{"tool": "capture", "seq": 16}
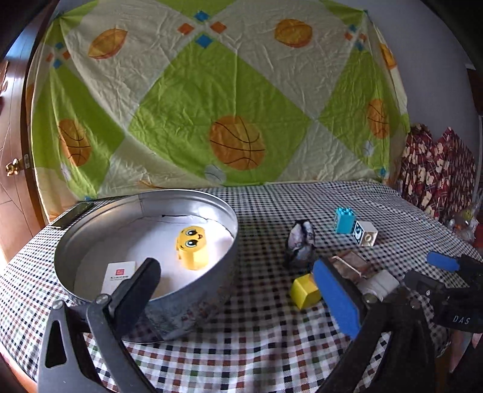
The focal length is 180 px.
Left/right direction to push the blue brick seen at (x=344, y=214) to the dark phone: left.
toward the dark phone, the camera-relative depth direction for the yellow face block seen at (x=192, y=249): farther
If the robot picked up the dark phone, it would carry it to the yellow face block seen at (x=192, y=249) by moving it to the right in the frame.
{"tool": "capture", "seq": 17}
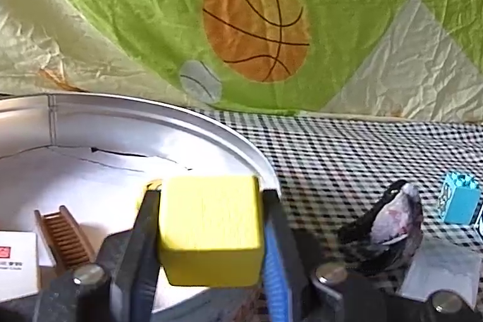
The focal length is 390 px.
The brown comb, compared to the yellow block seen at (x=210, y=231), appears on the left side in the image.
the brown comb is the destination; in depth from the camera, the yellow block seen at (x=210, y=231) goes farther
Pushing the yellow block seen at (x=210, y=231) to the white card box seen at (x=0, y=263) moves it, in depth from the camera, farther
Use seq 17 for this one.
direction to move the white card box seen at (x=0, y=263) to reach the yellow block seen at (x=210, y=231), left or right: right
